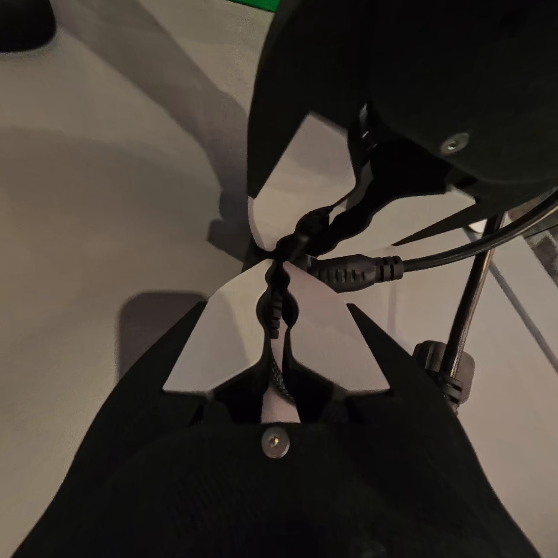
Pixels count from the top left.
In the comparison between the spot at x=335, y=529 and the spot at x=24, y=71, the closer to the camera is the spot at x=335, y=529.
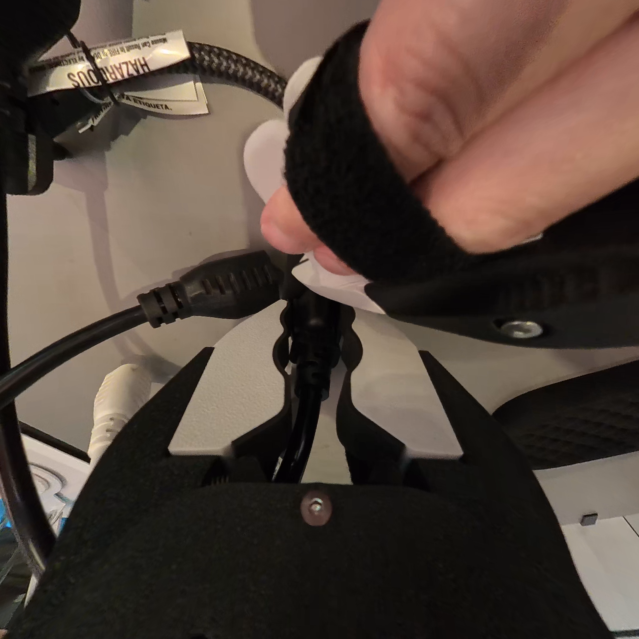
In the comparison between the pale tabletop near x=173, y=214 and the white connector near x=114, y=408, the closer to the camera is the pale tabletop.
